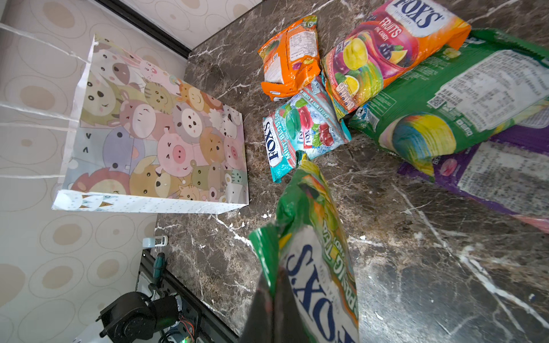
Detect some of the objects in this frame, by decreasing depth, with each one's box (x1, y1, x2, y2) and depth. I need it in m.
- orange candy bag: [258, 15, 321, 101]; 0.337 m
- light blue candy bag: [263, 76, 351, 183]; 0.293 m
- animal print paper bag: [53, 36, 249, 214]; 0.260 m
- orange candy bag: [322, 0, 471, 118]; 0.227 m

